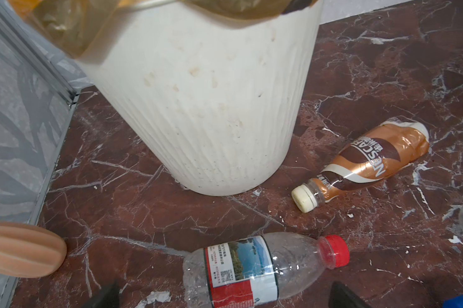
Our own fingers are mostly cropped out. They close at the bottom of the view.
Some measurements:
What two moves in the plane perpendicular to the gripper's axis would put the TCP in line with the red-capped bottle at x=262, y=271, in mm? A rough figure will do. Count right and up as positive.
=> [39, -79]
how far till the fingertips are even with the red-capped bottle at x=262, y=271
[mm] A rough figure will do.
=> 80
